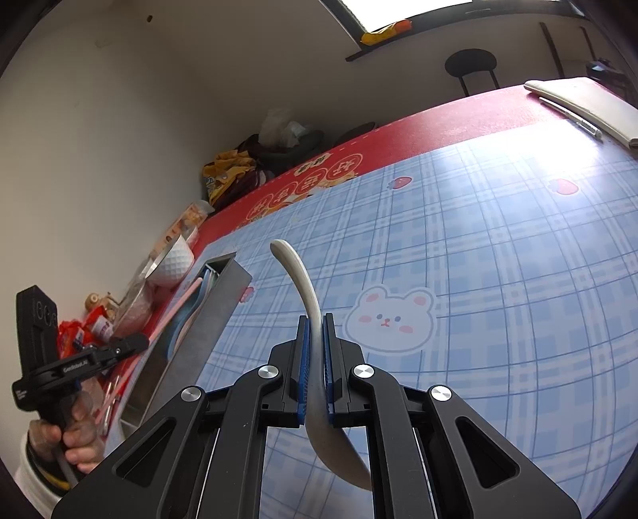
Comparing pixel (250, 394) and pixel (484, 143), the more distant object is pixel (484, 143).
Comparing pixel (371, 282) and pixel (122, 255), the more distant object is pixel (122, 255).
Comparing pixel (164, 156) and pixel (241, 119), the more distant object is pixel (241, 119).
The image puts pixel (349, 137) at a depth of 1024 millimetres.
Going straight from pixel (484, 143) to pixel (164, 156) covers 1169 millimetres.
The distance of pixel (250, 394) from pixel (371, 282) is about 138 millimetres.
